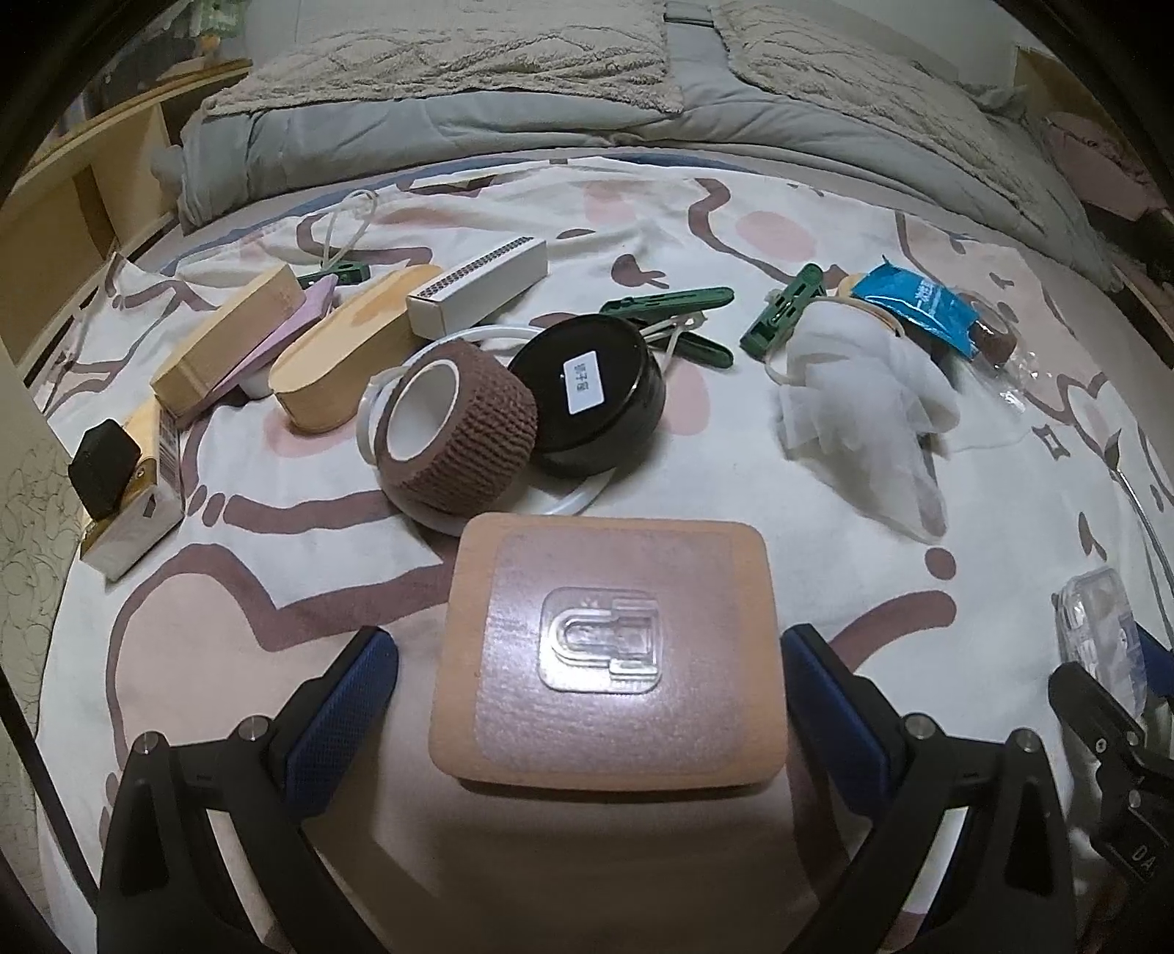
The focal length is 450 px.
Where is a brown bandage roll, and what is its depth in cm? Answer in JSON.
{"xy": [458, 425], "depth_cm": 9.5}
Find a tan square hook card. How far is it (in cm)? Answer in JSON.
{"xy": [609, 654], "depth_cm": 8.6}
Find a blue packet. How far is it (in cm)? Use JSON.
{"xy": [910, 296], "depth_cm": 15.5}
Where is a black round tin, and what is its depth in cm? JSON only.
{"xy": [593, 376], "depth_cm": 11.8}
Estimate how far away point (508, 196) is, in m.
0.219
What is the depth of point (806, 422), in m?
0.122
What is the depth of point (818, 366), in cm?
11.6
